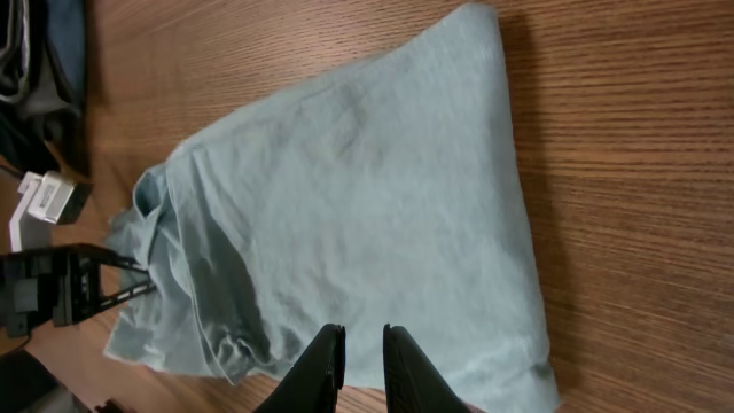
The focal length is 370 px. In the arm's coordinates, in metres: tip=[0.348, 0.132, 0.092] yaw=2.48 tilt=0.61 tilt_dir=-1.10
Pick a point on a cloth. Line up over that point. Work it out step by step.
Cloth: pixel (329, 212)
Where the gripper would land: (473, 250)
Offset right in the picture ≈ -0.087 m
Offset up in the picture ≈ 0.007 m
Picture right, in the arm's axes = (cos(yaw), sin(yaw)) = (cos(2.48), sin(2.48)) = (-0.789, 0.614)
Picture up, in the arm's axes = (-sin(yaw), cos(yaw)) = (-0.614, -0.789)
Move = offset right × picture right + offset up × picture up = -0.087 × (-0.789, 0.614) + 0.007 × (-0.614, -0.789) = (0.064, -0.059) m
Goal = tip + move = (0.348, 0.132) + (0.064, -0.059) = (0.412, 0.073) m
Length of the move = √(0.064² + (-0.059)²) = 0.087 m
Lined up before the move (within 0.02 m)? 0.087 ≥ 0.02, so no
